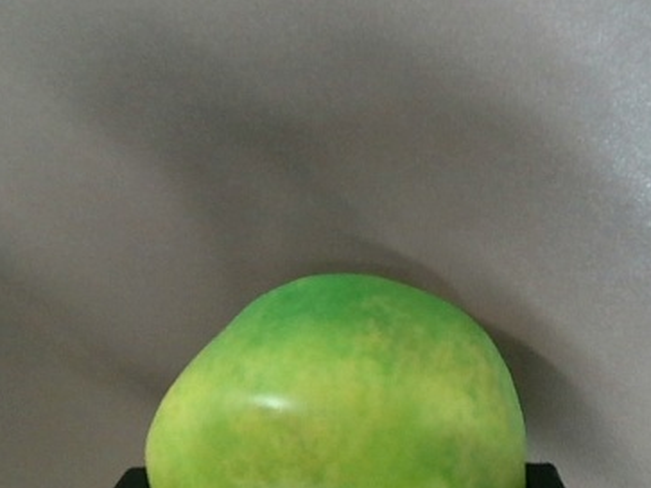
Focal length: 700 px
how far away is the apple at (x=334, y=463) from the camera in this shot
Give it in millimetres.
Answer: approx. 117 millimetres
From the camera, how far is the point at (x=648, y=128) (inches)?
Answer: approx. 6.1 inches
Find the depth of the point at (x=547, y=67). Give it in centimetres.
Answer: approx. 15.9 centimetres
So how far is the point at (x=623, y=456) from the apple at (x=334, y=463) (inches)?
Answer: approx. 3.7 inches
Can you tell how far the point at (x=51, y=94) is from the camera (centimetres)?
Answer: approx. 19.4 centimetres
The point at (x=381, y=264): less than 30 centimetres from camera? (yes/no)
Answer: yes
